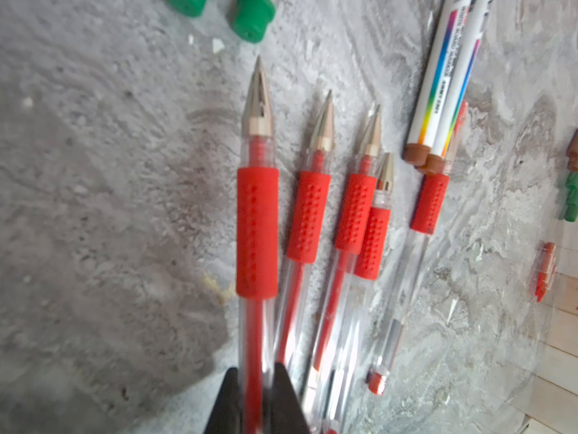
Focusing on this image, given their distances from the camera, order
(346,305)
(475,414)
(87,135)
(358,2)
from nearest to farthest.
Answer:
(87,135) → (358,2) → (346,305) → (475,414)

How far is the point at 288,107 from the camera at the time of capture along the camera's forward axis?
96 millimetres

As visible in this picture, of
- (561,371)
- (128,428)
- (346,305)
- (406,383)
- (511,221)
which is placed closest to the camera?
(128,428)

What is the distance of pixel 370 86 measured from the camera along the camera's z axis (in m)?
0.121

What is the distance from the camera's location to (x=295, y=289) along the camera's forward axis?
4.37 inches

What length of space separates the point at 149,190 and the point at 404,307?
0.155 metres

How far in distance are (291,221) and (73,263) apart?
67mm

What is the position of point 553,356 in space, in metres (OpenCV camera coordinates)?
(0.504, 0.249, 0.651)

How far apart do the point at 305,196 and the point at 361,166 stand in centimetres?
3.1

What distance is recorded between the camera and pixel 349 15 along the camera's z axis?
0.105 m

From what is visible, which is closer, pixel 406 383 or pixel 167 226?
pixel 167 226

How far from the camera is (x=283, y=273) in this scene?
0.111 m

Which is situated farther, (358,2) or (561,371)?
(561,371)

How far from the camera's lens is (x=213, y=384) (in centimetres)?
9.9

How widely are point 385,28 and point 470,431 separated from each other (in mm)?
401

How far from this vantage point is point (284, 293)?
0.365ft

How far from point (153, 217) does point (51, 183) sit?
0.023 metres

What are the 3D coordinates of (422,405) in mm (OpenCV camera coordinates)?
(96, 129, 238)

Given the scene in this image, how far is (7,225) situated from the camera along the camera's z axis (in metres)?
0.054

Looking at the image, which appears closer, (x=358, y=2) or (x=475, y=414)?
(x=358, y=2)

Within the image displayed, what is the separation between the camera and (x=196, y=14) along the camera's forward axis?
0.214 ft

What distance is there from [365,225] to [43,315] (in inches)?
4.15

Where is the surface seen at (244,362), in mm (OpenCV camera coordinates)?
(-12, 35, 78)
